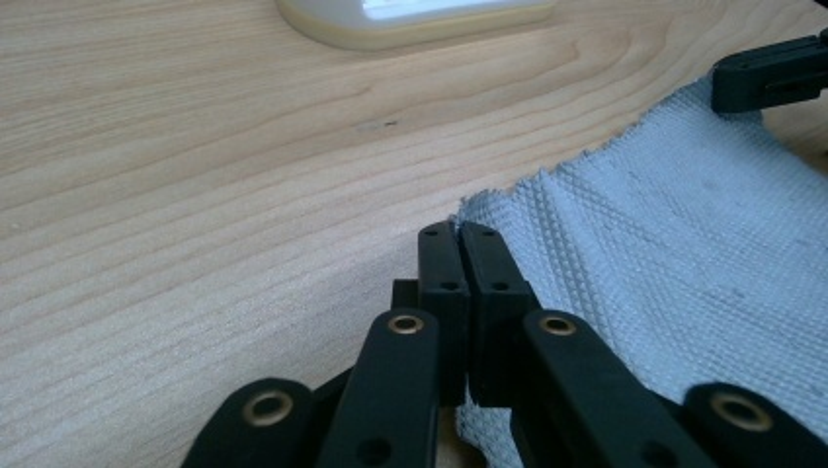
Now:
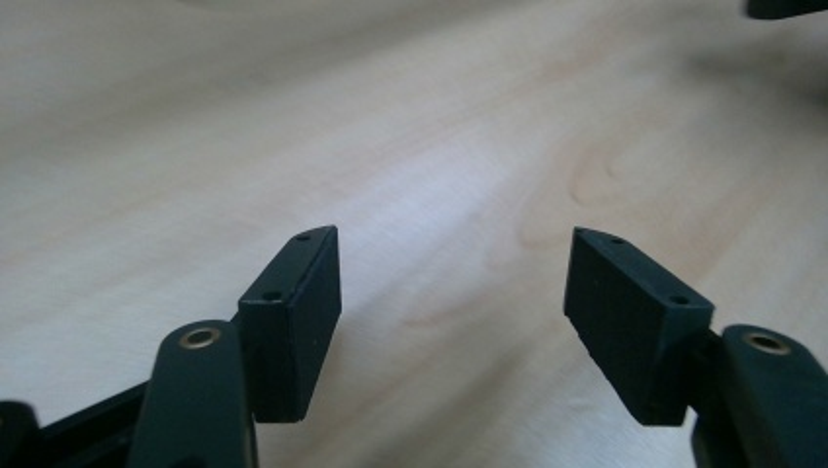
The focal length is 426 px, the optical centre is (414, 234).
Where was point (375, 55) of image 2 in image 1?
[488, 110]
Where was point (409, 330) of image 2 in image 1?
hidden
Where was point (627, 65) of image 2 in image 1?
[712, 145]
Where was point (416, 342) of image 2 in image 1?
hidden
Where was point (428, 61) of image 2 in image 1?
[535, 121]
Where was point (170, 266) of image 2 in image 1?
[317, 300]
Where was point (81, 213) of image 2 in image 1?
[229, 237]
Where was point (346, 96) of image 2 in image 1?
[465, 147]
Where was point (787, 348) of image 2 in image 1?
on the gripper
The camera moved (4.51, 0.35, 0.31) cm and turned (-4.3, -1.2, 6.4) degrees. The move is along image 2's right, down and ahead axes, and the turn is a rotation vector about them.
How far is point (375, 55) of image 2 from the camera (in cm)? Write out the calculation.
Same point in image 1: (488, 110)
Lens distortion: small
Corrected for the turn = (488, 110) rotated by (4.3, 1.2, -6.4) degrees = (483, 66)
Shift in x = 483 - 375 = 108 px
Pixels from centre = 483 - 414 = 69 px
Depth = (focal length × move right - pixels from centre × move ahead) / shift = (426 × 4.51 - 69 × 0.31) / 108 = (1921.26 - 21.39) / 108 = 1899.87 / 108 = 17.6 cm
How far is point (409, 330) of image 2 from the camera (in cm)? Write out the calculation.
Same point in image 1: hidden, so can't triangulate
Estimated depth ≈ 11.8 cm
